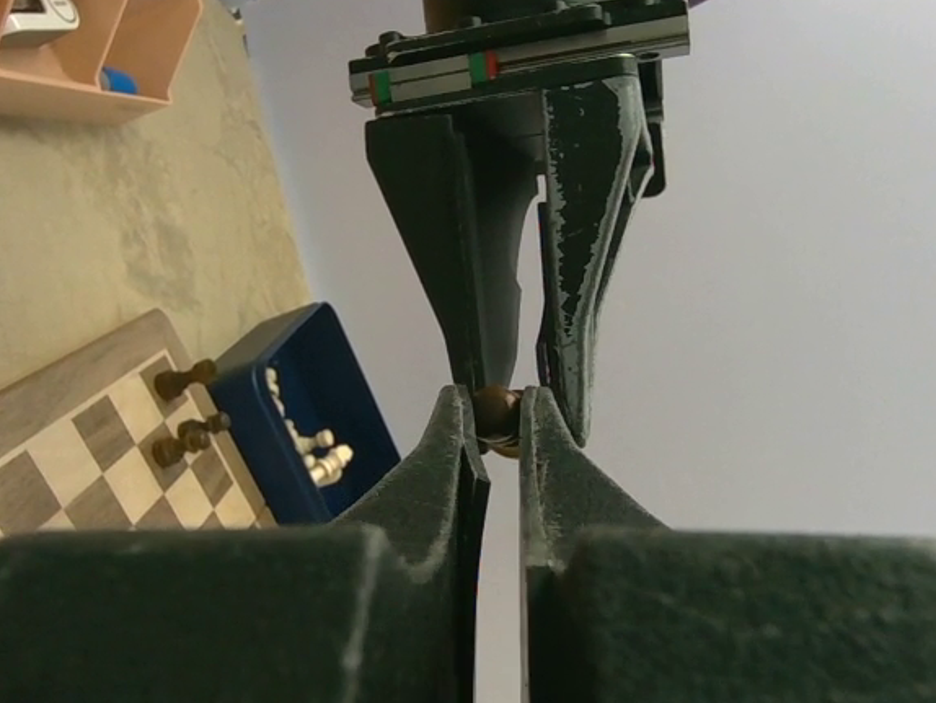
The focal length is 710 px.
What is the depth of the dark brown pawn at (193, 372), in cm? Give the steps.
Actual size ≈ 3.7 cm
Edge pixels: (155, 391), (214, 363)
Apparent size = √((214 - 155)² + (391 - 363)²) = 65 px
Depth = focal length × actual size / apparent size = 710 × 3.7 / 65 = 40.4 cm
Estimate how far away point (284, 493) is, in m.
0.462
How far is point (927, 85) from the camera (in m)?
0.667
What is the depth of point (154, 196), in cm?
50.2
